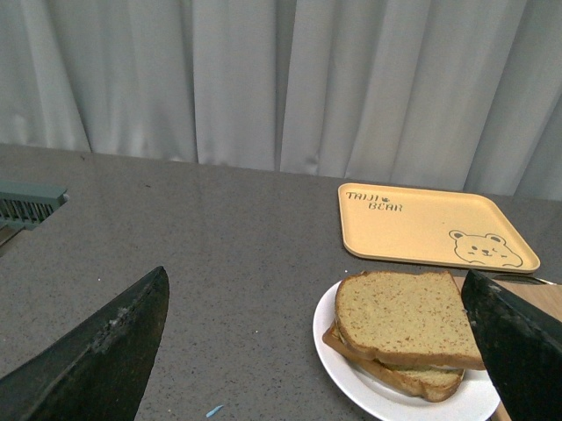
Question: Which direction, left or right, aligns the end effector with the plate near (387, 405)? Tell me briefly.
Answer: Right, that's it.

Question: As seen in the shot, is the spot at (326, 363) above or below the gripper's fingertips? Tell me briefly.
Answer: In the shot, the spot at (326, 363) is below the gripper's fingertips.

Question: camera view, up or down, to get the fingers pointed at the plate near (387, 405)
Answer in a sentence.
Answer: Go down.

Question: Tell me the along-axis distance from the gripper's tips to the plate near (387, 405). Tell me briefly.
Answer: 11 cm.

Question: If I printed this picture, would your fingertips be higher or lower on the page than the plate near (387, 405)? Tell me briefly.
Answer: In the picture, the fingertips appear higher than the plate near (387, 405).

